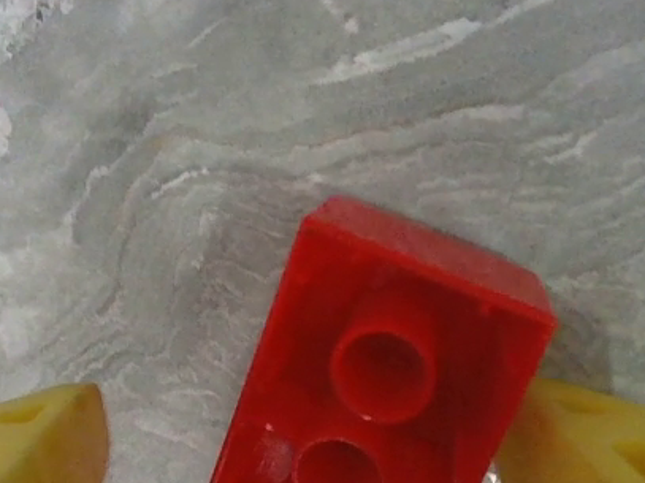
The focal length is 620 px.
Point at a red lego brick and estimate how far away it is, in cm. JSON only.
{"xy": [374, 417], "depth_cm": 7.9}
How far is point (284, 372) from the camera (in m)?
0.092
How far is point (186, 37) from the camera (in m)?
0.100
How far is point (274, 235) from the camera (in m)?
0.101
